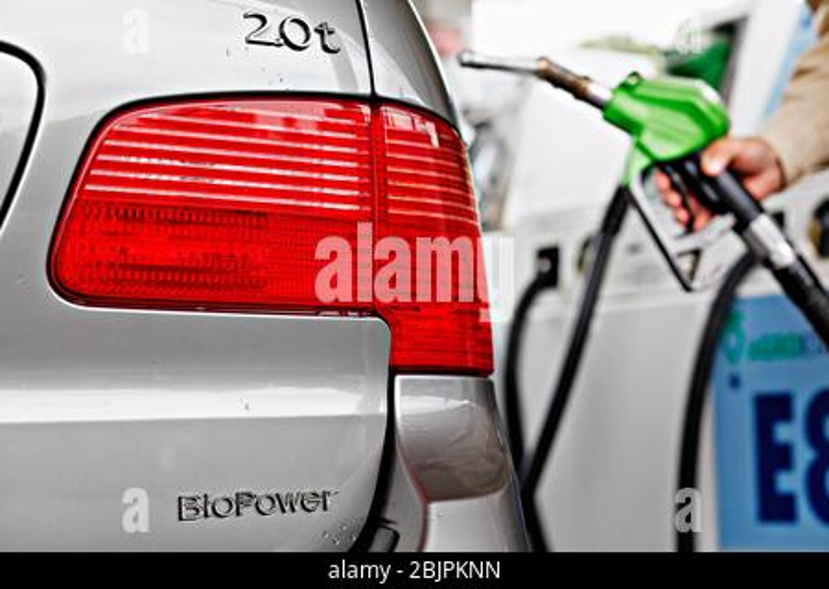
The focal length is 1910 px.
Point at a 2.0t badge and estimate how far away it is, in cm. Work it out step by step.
Position in the image: (291, 34)
Endpoints: (244, 17), (339, 41)
Size in pixels = sqrt((339 - 244)**2 + (41 - 17)**2) = 98 px
Physical size ~ 9.4 cm
Depth = focal length * physical size / size in pixels = 1910 * 9.4 / 98 = 183.2 cm
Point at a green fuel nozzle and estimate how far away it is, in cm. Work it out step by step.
Position in the image: (632, 107)
Endpoints: (461, 54), (723, 135)
Size in pixels = sqrt((723 - 461)**2 + (135 - 54)**2) = 274 px
Physical size ~ 36.7 cm
Depth = focal length * physical size / size in pixels = 1910 * 36.7 / 274 = 255.8 cm
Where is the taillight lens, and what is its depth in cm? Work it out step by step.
Position in the image: (280, 218)
Endpoints: (74, 188), (479, 247)
Size in pixels = sqrt((479 - 74)**2 + (247 - 188)**2) = 409 px
Physical size ~ 38.7 cm
Depth = focal length * physical size / size in pixels = 1910 * 38.7 / 409 = 180.7 cm
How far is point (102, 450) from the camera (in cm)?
170.9
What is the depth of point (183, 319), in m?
1.755
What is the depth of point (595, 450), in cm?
329.8
